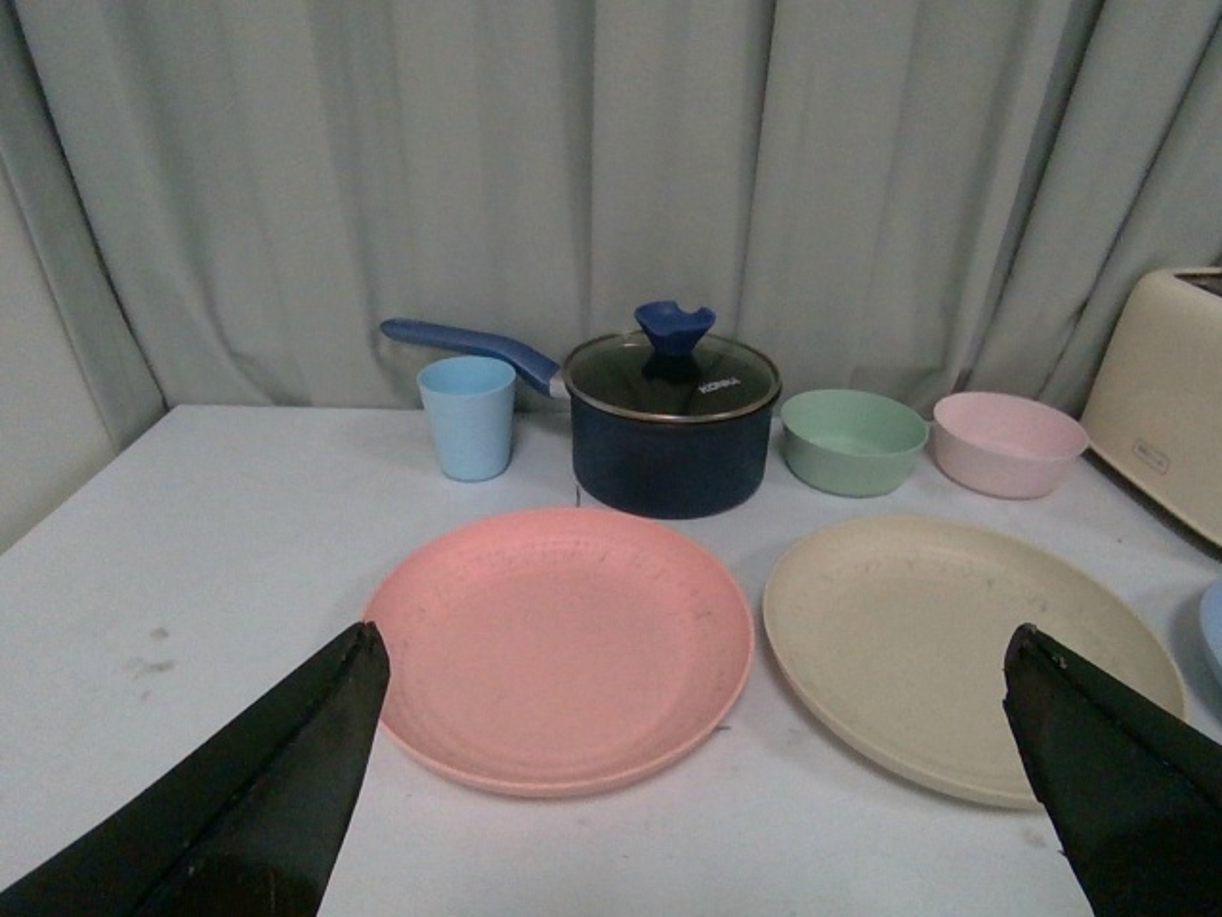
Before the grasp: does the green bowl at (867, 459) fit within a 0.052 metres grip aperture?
no
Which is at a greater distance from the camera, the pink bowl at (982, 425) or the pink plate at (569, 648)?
It would be the pink bowl.
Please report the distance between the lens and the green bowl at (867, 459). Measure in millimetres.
Roughly 586 millimetres from the viewpoint.
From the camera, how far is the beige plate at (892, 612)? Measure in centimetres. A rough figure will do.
The beige plate at (892, 612) sits about 49 centimetres away.
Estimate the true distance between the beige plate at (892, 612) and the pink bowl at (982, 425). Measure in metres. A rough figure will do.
Looks like 0.28 metres.
